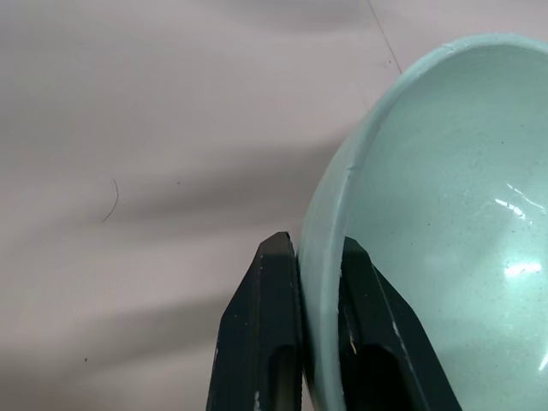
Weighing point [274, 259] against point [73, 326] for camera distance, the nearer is point [274, 259].
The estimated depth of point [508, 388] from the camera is 0.129 meters.
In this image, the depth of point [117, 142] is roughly 0.128 meters.
